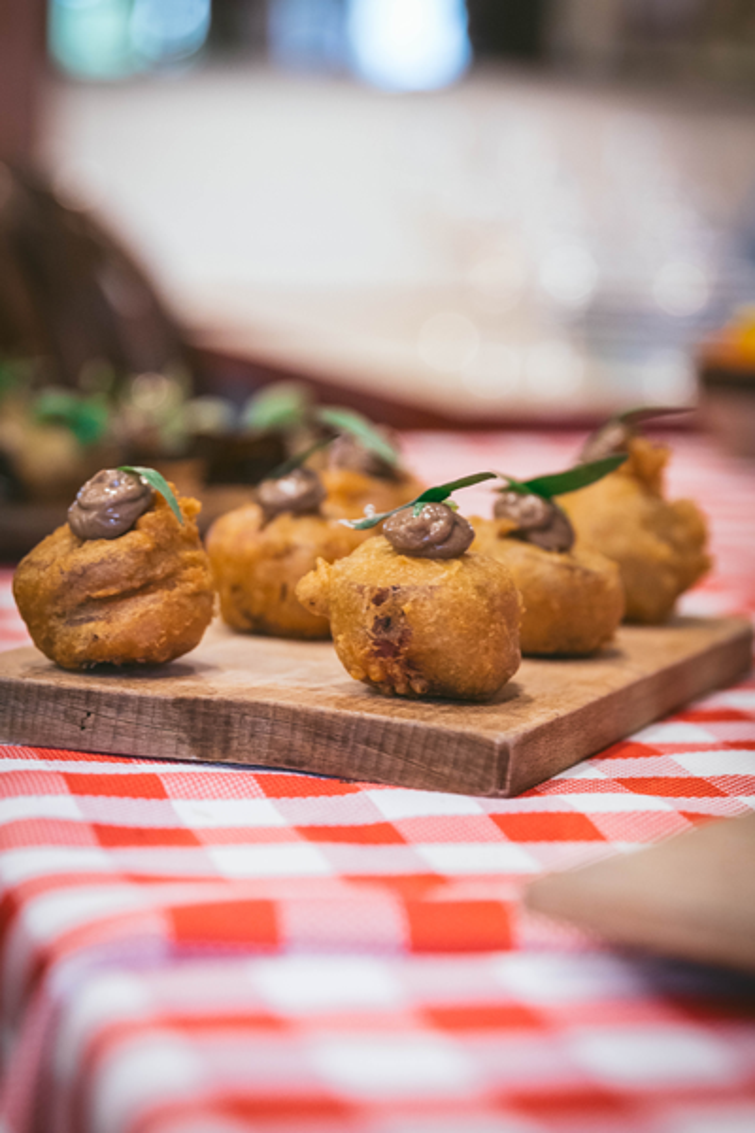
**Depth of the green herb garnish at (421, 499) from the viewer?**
The depth is 48.6 centimeters.

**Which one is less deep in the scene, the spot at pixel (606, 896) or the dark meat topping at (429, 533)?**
The spot at pixel (606, 896), I think.

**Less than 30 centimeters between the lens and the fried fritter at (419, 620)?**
Nope.

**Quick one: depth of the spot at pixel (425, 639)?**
Roughly 46.8 centimeters from the viewpoint.

